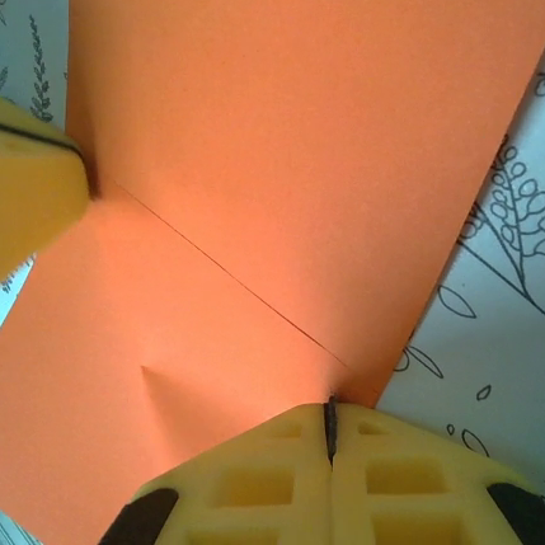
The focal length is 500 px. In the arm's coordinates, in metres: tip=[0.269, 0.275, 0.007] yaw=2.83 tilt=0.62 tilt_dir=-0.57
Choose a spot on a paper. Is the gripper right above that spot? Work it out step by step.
Paper: at (297, 127)
Spot straight below the gripper: (333, 428)
Gap right in the picture ≈ -0.006 m
Gap up in the picture ≈ 0.055 m
Picture right, in the arm's axes = (cos(yaw), sin(yaw)) = (cos(2.83), sin(2.83)) = (-0.952, 0.307)
Picture up, in the arm's axes = (-sin(yaw), cos(yaw)) = (-0.307, -0.952)
Move = gap right · picture right + gap up · picture up = -0.006 · (-0.952, 0.307) + 0.055 · (-0.307, -0.952) = (-0.011, -0.054) m
New position = tip + move = (0.269, 0.275) + (-0.011, -0.054) = (0.258, 0.221) m
Distance to move = √((-0.011)² + (-0.054)²) = 0.055 m
Lined up (within 0.02 m)? 0.055 ≥ 0.02, so no
